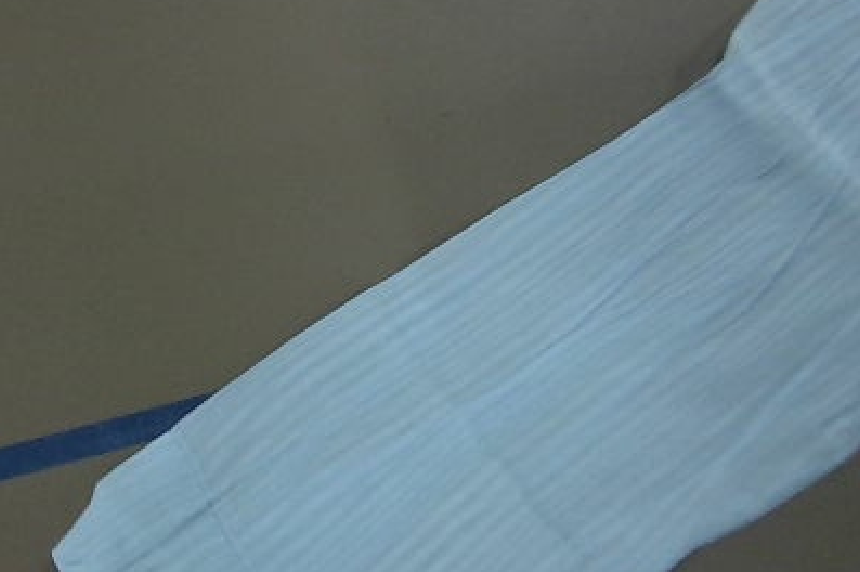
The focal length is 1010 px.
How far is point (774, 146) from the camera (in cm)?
36.0
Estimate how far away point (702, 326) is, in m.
0.342
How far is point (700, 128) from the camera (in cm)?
35.8
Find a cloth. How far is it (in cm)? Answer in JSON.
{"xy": [676, 332], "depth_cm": 34.0}
